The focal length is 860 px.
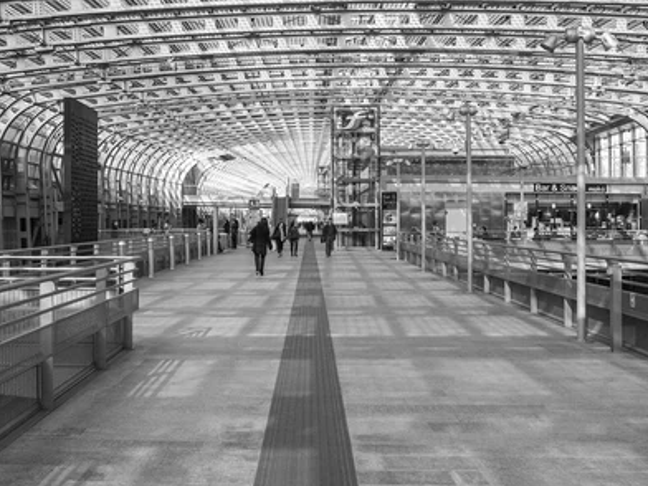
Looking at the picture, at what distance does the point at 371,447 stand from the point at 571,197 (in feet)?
158

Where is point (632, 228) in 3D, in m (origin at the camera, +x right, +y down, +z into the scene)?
(17.63, -0.84, 50.18)

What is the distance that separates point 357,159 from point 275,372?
39.6m

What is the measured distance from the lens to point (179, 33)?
26.1 meters

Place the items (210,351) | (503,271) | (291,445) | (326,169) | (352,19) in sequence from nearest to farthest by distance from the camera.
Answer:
(291,445)
(210,351)
(503,271)
(352,19)
(326,169)

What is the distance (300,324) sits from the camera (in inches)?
523

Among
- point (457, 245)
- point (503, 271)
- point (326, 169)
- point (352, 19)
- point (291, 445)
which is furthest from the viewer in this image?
point (326, 169)

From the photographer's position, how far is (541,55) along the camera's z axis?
32168 millimetres

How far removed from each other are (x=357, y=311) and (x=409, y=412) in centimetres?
778

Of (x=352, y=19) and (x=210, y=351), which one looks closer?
(x=210, y=351)

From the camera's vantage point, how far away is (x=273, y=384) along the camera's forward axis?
8.47 meters

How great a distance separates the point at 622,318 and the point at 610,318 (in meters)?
0.31

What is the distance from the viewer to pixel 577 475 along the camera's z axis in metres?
5.61

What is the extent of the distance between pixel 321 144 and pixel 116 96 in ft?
130

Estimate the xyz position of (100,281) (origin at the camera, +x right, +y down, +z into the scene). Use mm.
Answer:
(-2432, 422, 9204)

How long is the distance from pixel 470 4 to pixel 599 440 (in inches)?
700

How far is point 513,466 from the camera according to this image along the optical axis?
18.9 feet

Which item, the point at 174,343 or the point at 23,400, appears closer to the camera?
the point at 23,400

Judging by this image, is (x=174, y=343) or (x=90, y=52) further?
(x=90, y=52)

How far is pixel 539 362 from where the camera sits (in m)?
9.94

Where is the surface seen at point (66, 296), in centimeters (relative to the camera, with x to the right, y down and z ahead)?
(-299, 63, 984)

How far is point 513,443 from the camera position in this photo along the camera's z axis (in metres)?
6.34

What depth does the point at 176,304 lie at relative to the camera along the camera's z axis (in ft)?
52.8
